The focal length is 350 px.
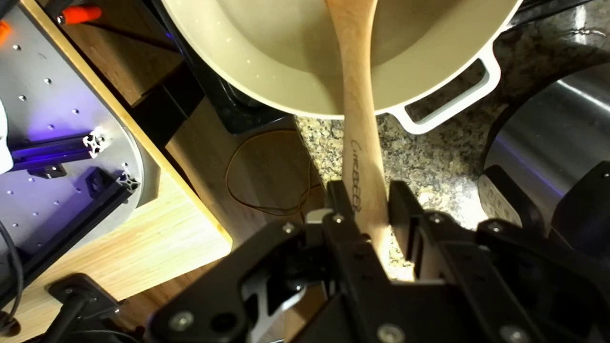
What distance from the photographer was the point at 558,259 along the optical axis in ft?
0.340

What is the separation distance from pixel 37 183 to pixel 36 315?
29.8cm

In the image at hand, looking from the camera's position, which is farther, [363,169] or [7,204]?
[7,204]

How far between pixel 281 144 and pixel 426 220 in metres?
1.348

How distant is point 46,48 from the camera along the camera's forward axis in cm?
36.9

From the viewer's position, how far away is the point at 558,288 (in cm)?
10.1

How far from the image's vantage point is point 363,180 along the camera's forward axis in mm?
168

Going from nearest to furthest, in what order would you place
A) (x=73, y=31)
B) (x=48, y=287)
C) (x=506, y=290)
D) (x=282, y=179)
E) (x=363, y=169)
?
(x=506, y=290)
(x=363, y=169)
(x=48, y=287)
(x=73, y=31)
(x=282, y=179)

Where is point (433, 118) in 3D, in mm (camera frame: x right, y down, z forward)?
(97, -42, 270)

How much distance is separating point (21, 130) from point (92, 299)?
29.5 cm

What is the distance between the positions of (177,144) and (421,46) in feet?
4.314

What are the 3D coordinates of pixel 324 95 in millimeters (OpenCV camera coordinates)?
(15, -65, 295)

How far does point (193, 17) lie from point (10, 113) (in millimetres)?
298

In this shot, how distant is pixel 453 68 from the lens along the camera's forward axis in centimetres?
24.4

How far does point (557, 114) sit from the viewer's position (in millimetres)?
365

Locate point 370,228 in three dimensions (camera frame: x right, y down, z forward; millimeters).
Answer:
(29, 26, 162)

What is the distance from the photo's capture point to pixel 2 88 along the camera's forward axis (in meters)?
0.389

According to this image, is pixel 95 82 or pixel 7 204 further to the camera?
pixel 7 204

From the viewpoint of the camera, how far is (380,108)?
0.269 metres

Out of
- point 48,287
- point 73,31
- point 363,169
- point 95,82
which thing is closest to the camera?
point 363,169

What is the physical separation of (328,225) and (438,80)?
6.80 inches

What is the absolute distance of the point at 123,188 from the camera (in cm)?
42.7
